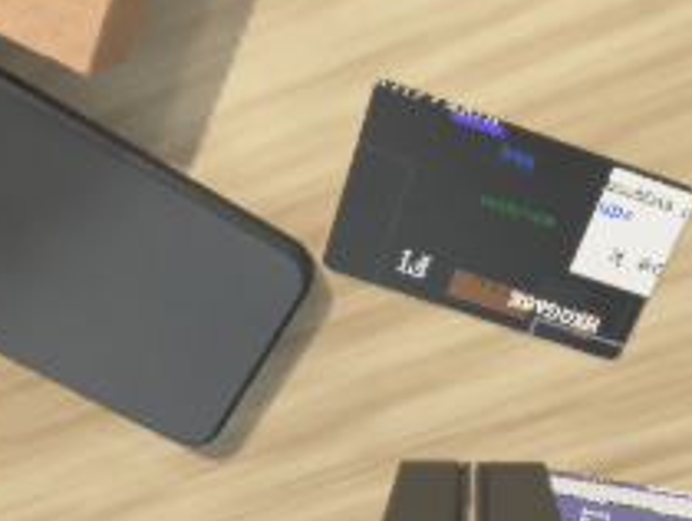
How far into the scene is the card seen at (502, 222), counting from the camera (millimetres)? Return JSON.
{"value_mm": 218}
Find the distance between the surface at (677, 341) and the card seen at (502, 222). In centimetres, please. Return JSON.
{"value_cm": 6.0}
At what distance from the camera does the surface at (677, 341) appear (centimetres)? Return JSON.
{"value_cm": 22.4}
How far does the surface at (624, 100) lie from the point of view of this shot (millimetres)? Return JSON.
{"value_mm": 201}
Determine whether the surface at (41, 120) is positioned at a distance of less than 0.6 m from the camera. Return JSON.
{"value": true}
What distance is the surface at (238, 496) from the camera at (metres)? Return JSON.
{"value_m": 0.271}
